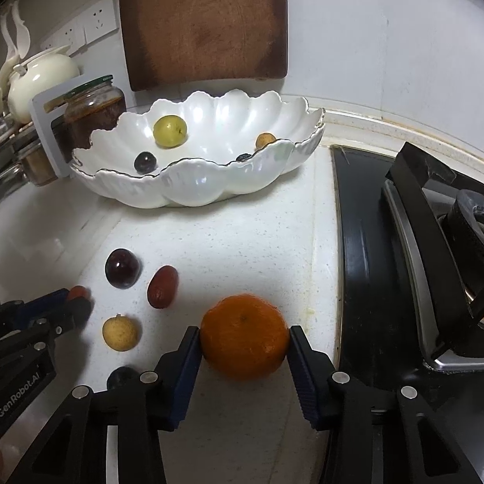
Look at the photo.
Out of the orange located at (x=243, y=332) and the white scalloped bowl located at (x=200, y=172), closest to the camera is the orange.
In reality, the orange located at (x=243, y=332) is 40 millimeters wide.
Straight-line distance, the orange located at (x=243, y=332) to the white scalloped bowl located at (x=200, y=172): 100 millimeters.
